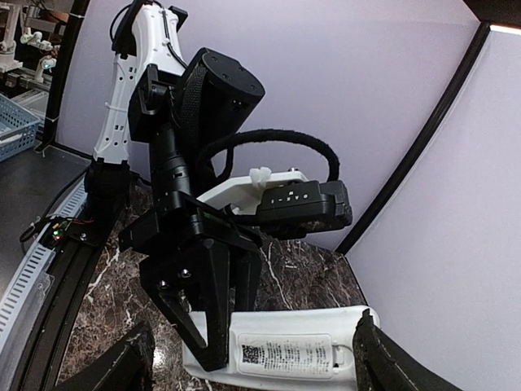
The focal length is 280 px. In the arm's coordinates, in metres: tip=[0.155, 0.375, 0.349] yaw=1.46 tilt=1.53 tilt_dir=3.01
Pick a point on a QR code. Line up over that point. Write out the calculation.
QR code: pixel (252, 353)
Where the gripper would land: below the picture
Offset right in the picture: about 0.025 m
Offset up in the picture: about 0.023 m
Picture right, in the arm's axes = (cos(yaw), sin(yaw)) = (cos(1.46), sin(1.46)) = (0.111, 0.994)
Picture up, in the arm's axes = (-sin(yaw), cos(yaw)) = (-0.994, 0.111)
Move = offset right * picture right + offset up * picture up = 0.025 * (0.111, 0.994) + 0.023 * (-0.994, 0.111) = (-0.020, 0.027) m
New position = tip + move = (0.155, 0.375) + (-0.020, 0.027) = (0.135, 0.402) m
Distance to move = sqrt((-0.020)^2 + 0.027^2) = 0.034 m
Lined up to begin with (within 0.02 m)? 0.034 >= 0.02, so no
